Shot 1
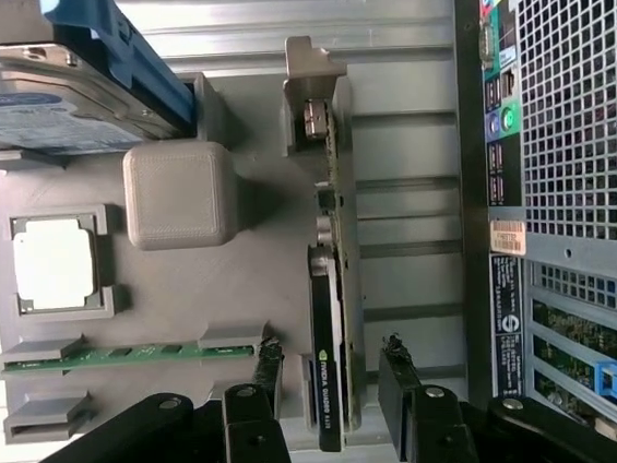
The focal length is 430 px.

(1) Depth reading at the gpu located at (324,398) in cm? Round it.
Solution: 19
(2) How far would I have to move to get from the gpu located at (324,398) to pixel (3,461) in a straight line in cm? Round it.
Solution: 22
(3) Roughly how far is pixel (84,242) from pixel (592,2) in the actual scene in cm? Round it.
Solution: 26
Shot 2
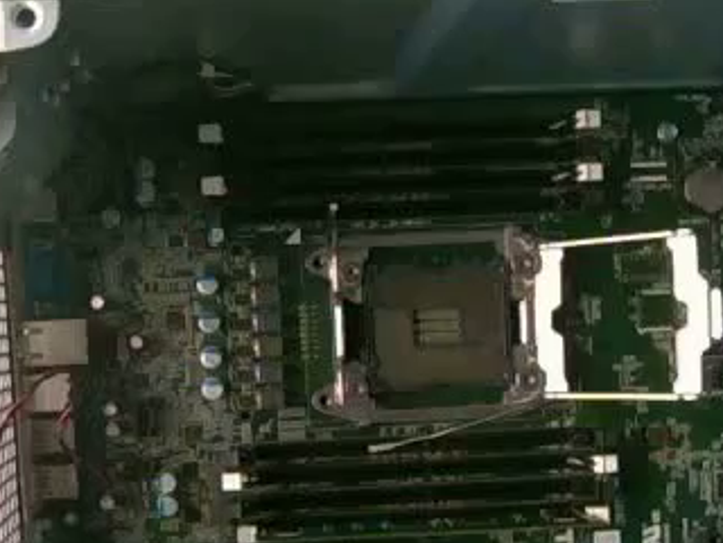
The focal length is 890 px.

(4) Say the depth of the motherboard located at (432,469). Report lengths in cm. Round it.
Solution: 36
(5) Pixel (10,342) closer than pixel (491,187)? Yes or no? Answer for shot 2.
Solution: Yes
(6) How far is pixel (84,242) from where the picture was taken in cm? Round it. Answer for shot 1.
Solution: 24
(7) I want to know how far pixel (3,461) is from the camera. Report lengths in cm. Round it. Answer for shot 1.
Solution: 27
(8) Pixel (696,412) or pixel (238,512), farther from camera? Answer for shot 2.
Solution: pixel (696,412)
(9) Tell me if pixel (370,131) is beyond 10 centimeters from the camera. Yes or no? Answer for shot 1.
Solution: Yes
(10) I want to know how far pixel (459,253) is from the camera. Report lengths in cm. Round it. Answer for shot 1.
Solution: 27
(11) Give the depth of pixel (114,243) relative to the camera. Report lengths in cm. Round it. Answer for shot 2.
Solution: 35
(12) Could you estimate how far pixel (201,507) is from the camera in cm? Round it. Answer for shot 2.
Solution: 35
